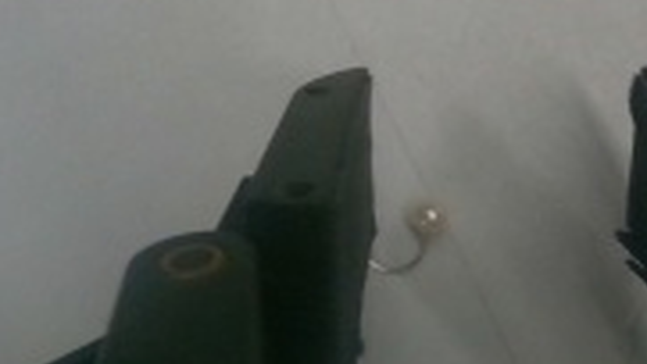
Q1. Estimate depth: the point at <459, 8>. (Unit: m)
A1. 0.125 m

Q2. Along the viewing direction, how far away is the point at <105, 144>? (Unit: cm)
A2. 13.1 cm

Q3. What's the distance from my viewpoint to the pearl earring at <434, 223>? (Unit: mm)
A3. 120 mm

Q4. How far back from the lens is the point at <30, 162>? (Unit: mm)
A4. 133 mm

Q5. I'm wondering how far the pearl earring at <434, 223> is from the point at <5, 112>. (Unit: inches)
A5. 2.9 in

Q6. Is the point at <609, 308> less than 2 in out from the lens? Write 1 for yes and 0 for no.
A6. 0

